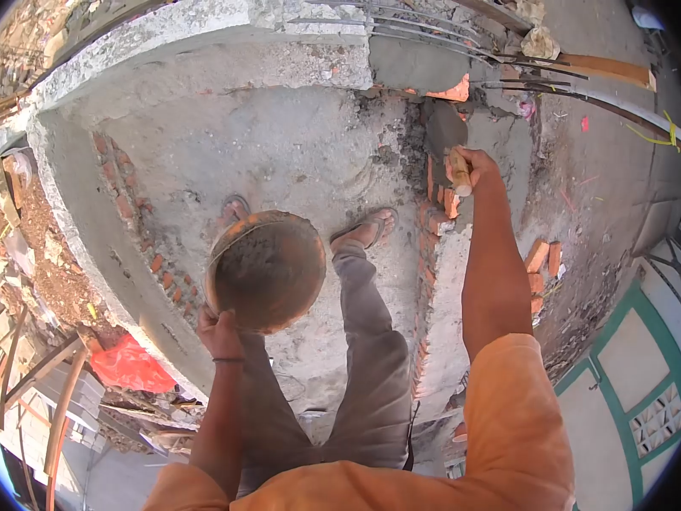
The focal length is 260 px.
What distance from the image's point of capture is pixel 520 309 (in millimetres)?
239

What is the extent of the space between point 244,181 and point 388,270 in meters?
0.61

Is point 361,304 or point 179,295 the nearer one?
point 361,304

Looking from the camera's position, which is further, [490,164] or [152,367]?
[152,367]

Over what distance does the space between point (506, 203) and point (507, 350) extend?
245mm

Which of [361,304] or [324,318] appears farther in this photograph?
[324,318]

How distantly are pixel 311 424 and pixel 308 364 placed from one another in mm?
819

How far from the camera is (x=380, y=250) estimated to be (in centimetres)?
93.3

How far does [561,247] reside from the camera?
0.97 m

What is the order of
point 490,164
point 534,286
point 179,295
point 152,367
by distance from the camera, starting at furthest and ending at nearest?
point 534,286 > point 179,295 > point 152,367 > point 490,164

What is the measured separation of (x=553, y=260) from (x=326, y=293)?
1099mm

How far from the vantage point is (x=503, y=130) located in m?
0.50

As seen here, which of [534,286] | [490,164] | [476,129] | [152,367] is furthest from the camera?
[534,286]

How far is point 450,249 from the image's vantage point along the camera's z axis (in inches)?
27.36

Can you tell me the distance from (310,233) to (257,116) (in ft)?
1.28

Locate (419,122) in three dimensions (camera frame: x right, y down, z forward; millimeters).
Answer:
(234, -384, 662)

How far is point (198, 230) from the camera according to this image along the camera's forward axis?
830 mm

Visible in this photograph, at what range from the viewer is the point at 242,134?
0.65 meters

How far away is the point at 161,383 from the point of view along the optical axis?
0.74 m

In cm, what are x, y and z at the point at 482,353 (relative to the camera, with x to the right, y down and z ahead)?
(14.8, 10.1, 22.7)

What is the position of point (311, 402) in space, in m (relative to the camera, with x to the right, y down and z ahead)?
(-0.184, 0.981, 1.543)

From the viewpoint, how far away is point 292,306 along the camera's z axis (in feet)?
1.89

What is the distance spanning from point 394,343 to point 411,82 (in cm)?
55.4
